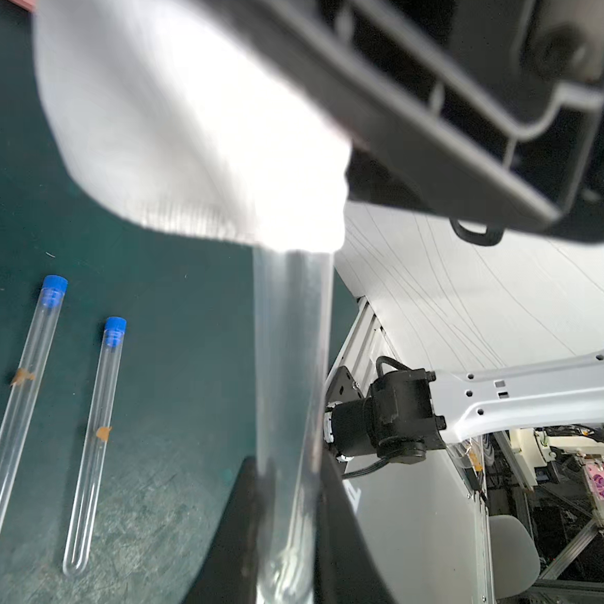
Input: How far the fingers are from the blue cap at (55, 284) in centimeters?
Output: 23.9 centimetres
